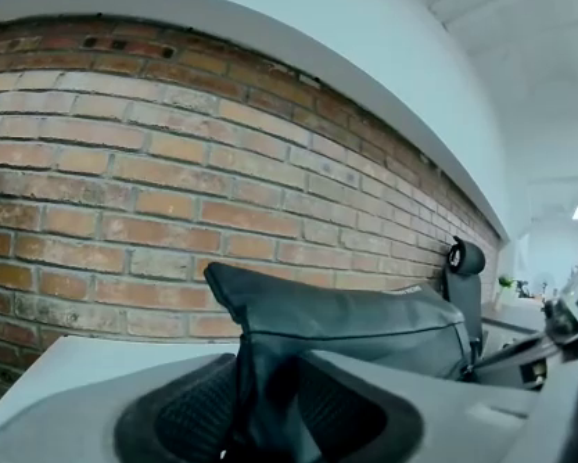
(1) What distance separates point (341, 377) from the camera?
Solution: 0.07 m.
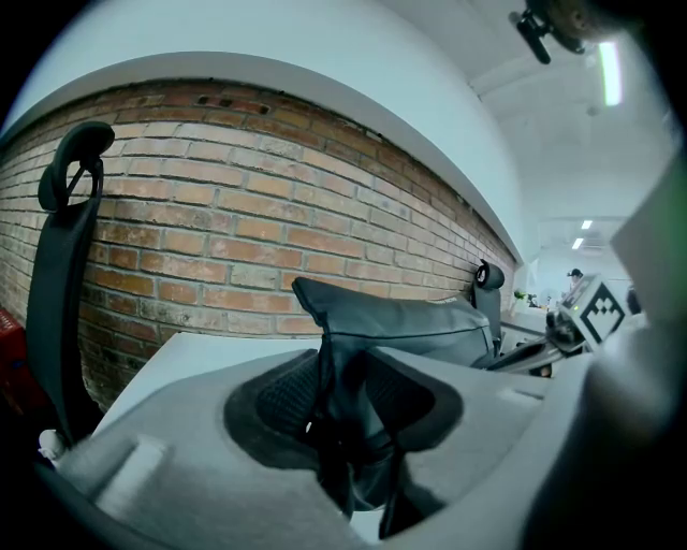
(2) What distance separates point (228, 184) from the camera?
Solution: 0.31 m.
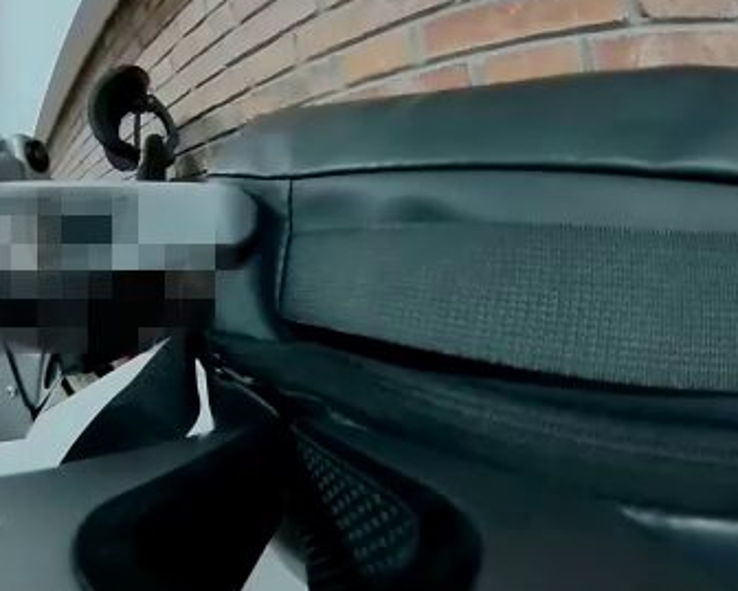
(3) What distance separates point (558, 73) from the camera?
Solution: 0.29 m.
